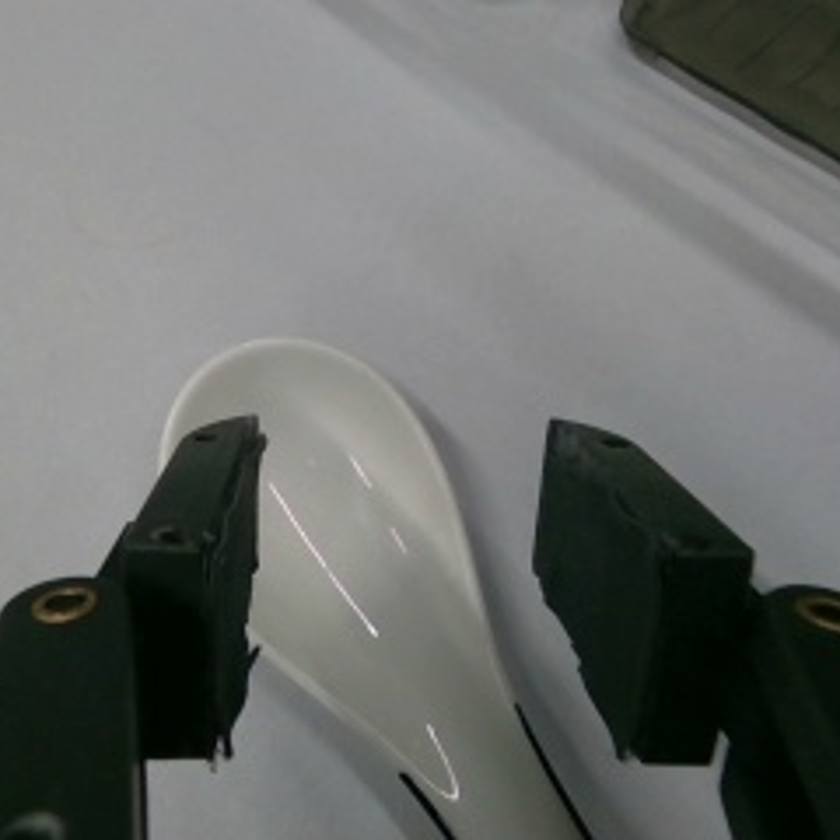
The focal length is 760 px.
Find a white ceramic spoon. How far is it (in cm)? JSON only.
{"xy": [369, 624], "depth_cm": 10.4}
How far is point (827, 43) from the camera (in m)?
0.132
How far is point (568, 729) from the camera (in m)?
0.111
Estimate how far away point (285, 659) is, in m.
0.106
